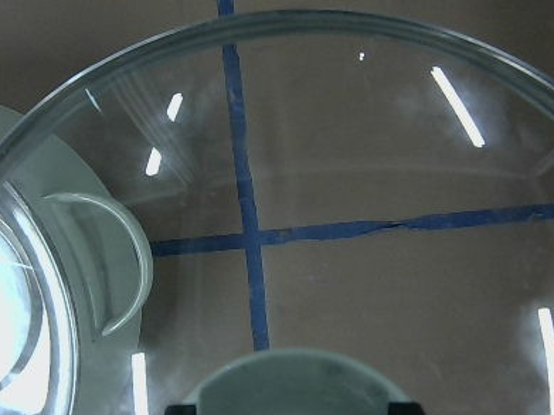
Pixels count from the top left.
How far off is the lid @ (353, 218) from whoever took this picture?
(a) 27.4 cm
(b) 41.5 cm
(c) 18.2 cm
b
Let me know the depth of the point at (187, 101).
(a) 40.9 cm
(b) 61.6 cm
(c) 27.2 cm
a
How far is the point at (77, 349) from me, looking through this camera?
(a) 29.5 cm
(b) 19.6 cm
a
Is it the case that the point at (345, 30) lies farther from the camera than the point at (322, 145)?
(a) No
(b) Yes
a
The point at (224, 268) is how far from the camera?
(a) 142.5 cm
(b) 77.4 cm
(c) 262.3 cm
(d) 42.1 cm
d
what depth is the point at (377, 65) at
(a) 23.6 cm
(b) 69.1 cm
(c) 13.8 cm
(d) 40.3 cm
d
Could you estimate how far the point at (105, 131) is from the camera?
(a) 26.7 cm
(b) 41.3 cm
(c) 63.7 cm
b
